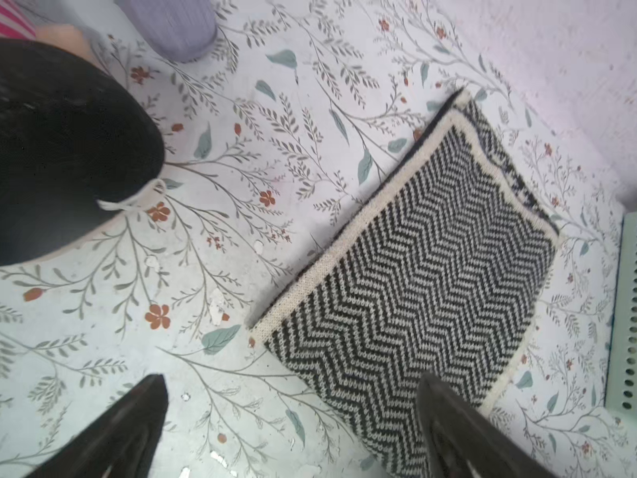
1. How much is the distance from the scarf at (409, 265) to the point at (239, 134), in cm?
~20.9 cm
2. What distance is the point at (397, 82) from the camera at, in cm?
~32.3 cm
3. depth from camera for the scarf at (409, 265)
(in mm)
~288 mm
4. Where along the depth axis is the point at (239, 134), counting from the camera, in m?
~0.240 m
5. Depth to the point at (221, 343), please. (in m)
~0.212 m
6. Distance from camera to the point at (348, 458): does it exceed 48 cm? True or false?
false
